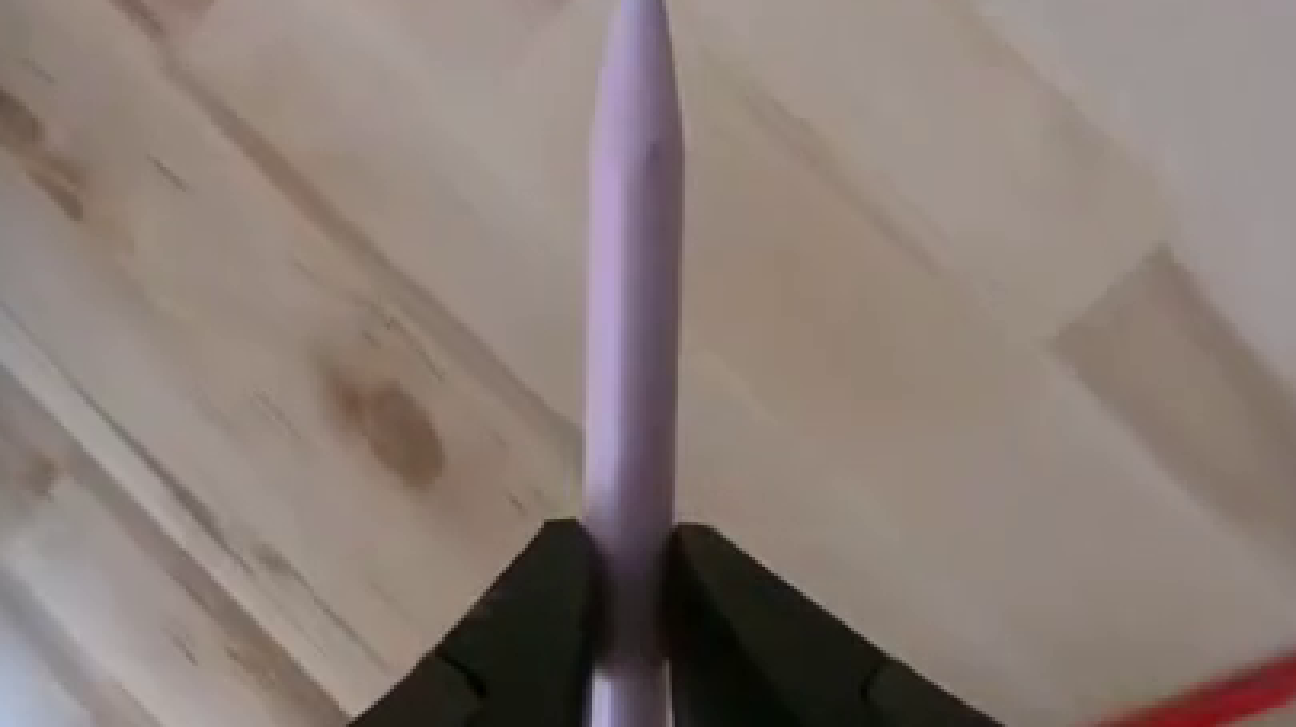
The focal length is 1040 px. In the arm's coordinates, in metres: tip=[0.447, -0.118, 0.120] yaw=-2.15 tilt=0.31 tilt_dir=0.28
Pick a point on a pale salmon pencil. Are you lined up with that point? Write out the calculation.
Pale salmon pencil: at (635, 321)
Spot straight below the gripper: (733, 397)
Error right in the image ≈ 0.000 m
Error up in the image ≈ 0.027 m
Image right, in the arm's axes = (cos(yaw), sin(yaw)) = (cos(-2.15), sin(-2.15)) = (-0.547, -0.837)
Image up, in the arm's axes = (-sin(yaw), cos(yaw)) = (0.837, -0.547)
Move = error right × image right + error up × image up = 0.000 × (-0.547, -0.837) + 0.027 × (0.837, -0.547) = (0.023, -0.015) m
Target = tip + move = (0.447, -0.118) + (0.023, -0.015) = (0.470, -0.133) m
Distance to move = √(0.023² + (-0.015)²) = 0.027 m
Lined up (within 0.02 m)? 0.027 ≥ 0.02, so no
